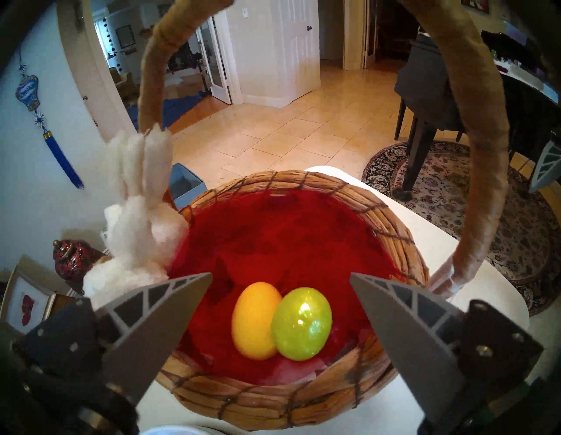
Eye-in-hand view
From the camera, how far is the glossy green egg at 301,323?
Around 111 mm.
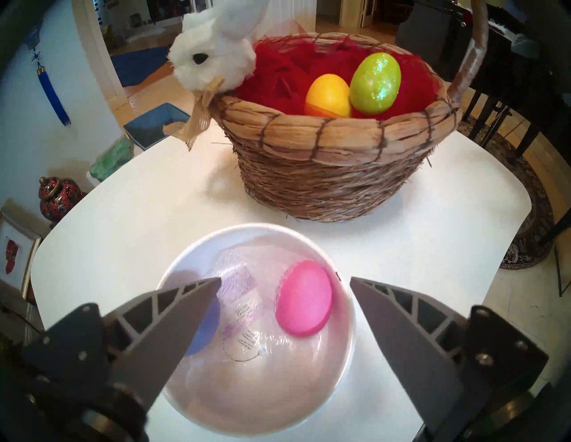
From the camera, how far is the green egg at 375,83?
Around 135 mm.
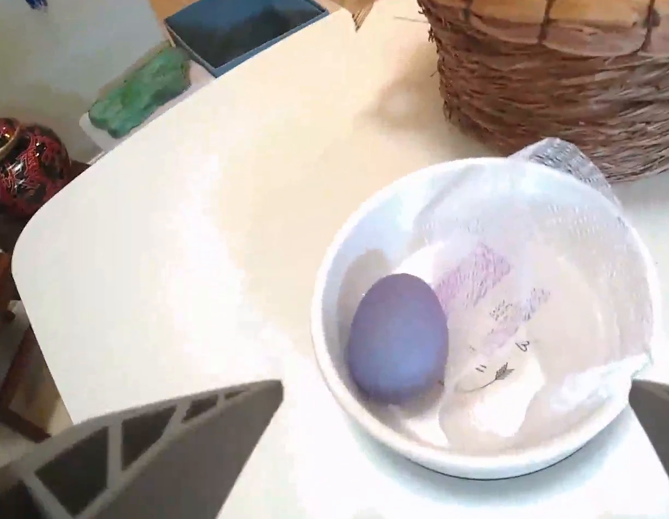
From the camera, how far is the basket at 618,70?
Around 209 mm.
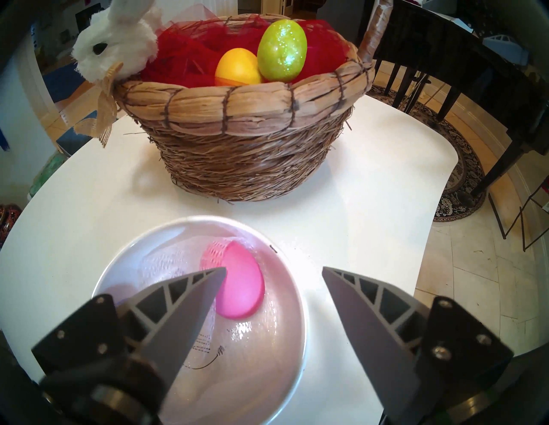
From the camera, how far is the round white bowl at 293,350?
Around 110 mm.
